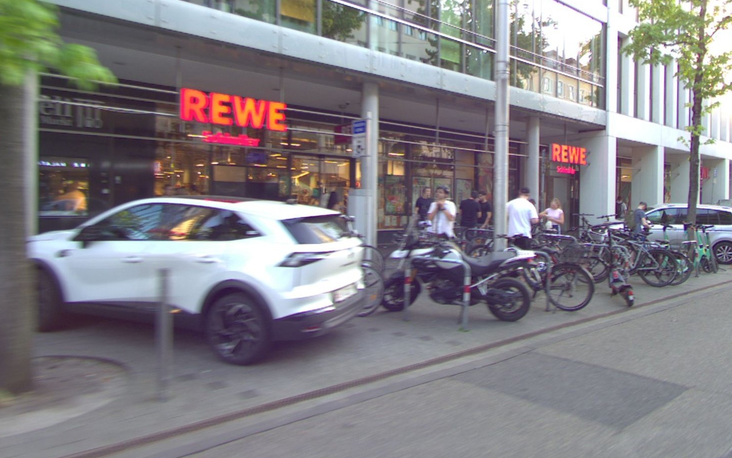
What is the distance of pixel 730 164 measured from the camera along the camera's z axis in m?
23.9

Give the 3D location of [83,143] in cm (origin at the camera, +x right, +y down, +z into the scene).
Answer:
(-588, -173, 1068)

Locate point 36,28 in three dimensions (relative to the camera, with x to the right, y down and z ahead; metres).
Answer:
(-2.25, -1.32, 3.47)

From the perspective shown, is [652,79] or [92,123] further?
[652,79]

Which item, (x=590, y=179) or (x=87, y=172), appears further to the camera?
(x=590, y=179)

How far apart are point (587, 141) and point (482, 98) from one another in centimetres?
668

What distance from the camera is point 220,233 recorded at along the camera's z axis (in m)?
5.22

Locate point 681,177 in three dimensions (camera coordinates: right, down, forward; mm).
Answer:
(14532, -2283, 22128)

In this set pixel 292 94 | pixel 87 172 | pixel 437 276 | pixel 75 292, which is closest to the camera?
pixel 75 292

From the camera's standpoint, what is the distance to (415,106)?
13609 millimetres

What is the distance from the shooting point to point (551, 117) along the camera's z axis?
1551cm

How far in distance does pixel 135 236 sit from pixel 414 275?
3.53 meters

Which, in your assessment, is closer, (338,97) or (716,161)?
(338,97)

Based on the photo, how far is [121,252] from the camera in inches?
218

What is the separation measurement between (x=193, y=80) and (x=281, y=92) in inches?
79.0

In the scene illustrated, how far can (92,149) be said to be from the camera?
35.3 feet

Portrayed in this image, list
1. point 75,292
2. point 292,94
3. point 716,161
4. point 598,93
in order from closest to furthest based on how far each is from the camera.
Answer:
point 75,292
point 292,94
point 598,93
point 716,161

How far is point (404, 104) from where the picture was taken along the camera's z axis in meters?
13.4

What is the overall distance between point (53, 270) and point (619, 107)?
17.3m

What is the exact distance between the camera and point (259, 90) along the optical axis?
11949 mm

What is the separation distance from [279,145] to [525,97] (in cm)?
702

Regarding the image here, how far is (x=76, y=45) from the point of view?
12.3 ft

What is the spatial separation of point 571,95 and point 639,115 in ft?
10.3
